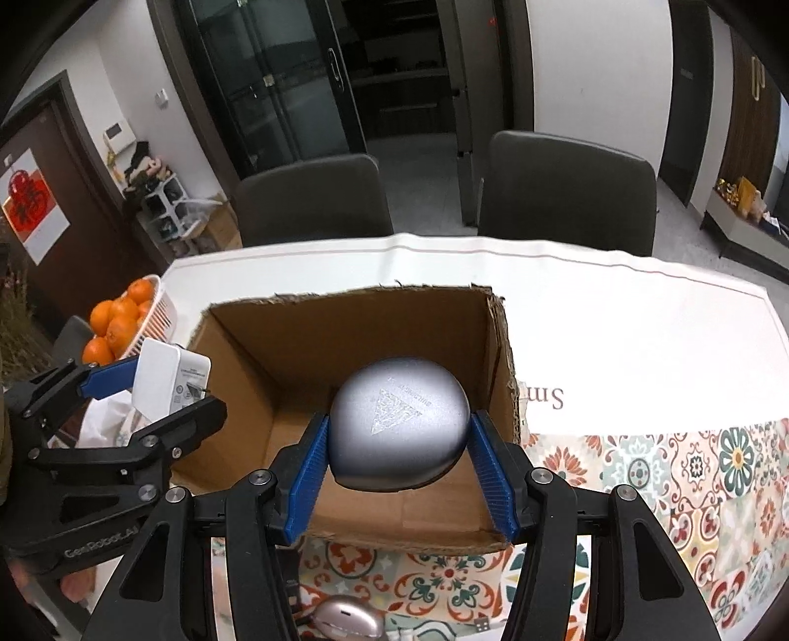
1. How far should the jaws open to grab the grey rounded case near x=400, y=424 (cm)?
Looks like 5.2cm.
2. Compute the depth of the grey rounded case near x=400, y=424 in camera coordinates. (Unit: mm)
It's about 102mm away.
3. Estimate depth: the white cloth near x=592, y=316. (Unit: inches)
It's 12.8in away.
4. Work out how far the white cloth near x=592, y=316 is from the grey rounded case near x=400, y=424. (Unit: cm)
About 33.5cm apart.
